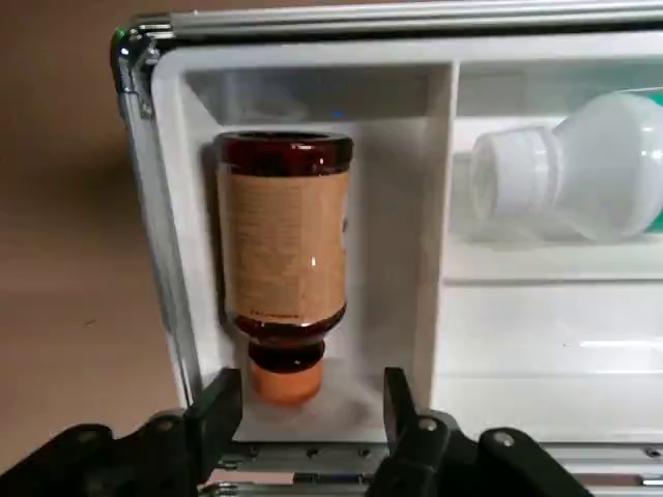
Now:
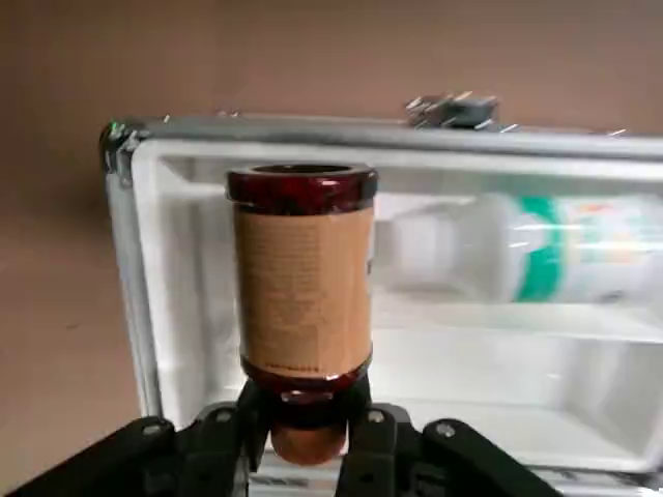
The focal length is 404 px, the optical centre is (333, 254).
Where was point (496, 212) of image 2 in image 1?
[628, 115]
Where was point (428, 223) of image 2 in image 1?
[533, 137]
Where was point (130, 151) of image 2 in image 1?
[149, 67]
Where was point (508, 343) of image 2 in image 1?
[610, 299]
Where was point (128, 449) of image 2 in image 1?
on the gripper
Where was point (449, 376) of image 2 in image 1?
[537, 344]
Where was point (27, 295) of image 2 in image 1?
[44, 288]
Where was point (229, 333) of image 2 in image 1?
hidden
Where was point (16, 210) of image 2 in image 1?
[24, 194]
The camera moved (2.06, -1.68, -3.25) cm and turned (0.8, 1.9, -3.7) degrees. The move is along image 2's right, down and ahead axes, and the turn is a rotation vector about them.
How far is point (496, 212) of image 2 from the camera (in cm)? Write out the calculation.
Same point in image 1: (628, 115)
Lens distortion: small
Corrected for the turn = (628, 115) rotated by (-0.8, -1.9, 3.7) degrees = (615, 143)
Disparity in x = 615 - 496 = 119 px
Pixels from centre = 615 - 333 = 282 px
Depth = (focal length * move right - pixels from centre * move ahead) / disparity = (404 * 2.06 - 282 * (-3.25)) / 119 = (832.24 - (-916.5)) / 119 = 1748.74 / 119 = 14.7 cm
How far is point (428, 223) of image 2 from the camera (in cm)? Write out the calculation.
Same point in image 1: (533, 137)
Lens distortion: small
Corrected for the turn = (533, 137) rotated by (-0.8, -1.9, 3.7) degrees = (523, 157)
Disparity in x = 523 - 428 = 95 px
Pixels from centre = 523 - 333 = 190 px
Depth = (focal length * move right - pixels from centre * move ahead) / disparity = (404 * 2.06 - 190 * (-3.25)) / 95 = (832.24 - (-617.5)) / 95 = 1449.74 / 95 = 15.3 cm
